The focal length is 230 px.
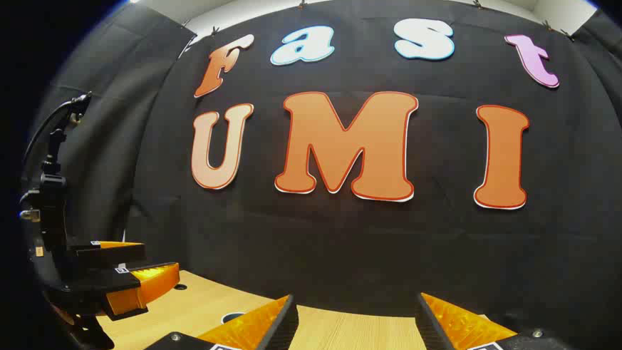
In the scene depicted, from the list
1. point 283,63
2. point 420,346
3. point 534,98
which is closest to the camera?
point 420,346

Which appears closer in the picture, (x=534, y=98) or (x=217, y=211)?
(x=534, y=98)

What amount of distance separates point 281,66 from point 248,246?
0.654 metres

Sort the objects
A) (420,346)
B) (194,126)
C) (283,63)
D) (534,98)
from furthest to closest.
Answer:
(194,126)
(283,63)
(534,98)
(420,346)

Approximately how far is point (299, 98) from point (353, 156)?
0.826 feet

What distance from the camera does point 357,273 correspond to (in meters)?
0.533

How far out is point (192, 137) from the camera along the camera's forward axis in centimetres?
80.2

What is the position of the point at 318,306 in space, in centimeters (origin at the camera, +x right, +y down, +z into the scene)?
(0.6, 43.6, 57.1)

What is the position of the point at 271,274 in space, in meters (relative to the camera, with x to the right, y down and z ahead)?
(-0.133, 0.331, 0.627)

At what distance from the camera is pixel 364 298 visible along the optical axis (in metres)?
0.524

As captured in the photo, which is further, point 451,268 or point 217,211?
point 217,211

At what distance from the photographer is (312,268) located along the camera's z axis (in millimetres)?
580

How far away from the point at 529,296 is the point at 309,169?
77.3 centimetres

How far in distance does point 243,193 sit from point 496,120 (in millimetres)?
740

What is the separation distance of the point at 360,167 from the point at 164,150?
2.707 feet

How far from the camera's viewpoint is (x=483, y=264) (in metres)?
0.407

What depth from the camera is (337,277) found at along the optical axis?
553mm

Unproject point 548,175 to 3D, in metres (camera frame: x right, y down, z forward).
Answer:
(0.604, -0.026, 0.348)

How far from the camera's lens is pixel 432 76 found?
1.617 ft

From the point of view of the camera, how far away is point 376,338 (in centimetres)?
39.3

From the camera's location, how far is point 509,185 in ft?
1.297

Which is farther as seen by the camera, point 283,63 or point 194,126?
point 194,126

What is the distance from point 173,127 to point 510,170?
1183 mm
